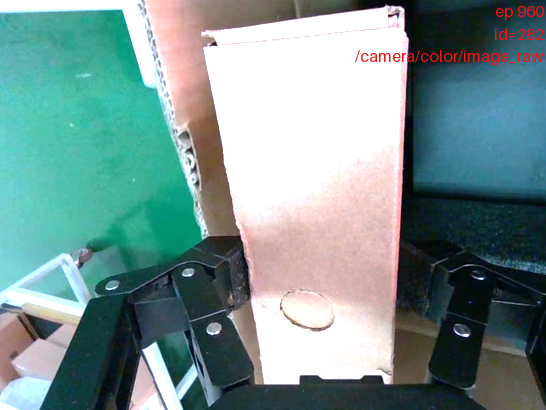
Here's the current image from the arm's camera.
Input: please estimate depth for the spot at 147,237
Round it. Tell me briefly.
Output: Roughly 4 ft from the viewpoint.
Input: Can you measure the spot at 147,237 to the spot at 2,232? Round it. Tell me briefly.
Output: Roughly 3 ft in a straight line.
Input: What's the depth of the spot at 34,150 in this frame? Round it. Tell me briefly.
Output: I'd say 4 ft.
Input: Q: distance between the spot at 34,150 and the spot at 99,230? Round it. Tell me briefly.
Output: About 1 ft apart.
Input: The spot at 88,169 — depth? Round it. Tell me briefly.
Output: Looks like 4 ft.
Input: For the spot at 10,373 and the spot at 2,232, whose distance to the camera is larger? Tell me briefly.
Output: The spot at 2,232 is the farther one.
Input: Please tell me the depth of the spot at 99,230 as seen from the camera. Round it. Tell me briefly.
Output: Estimated at 5 ft.
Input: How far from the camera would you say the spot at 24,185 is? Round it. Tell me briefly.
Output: I'd say 5 ft.
